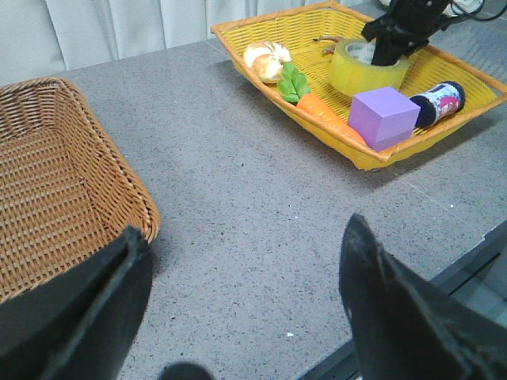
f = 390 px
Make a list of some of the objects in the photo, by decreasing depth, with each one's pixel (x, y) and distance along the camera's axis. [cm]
- yellow basket: [296, 28]; 72.8 cm
- garlic bulb: [266, 59]; 60.9 cm
- dark bottle: [447, 97]; 54.0 cm
- orange carrot: [310, 103]; 53.8 cm
- purple box: [385, 117]; 46.5 cm
- brown wicker basket: [67, 191]; 43.9 cm

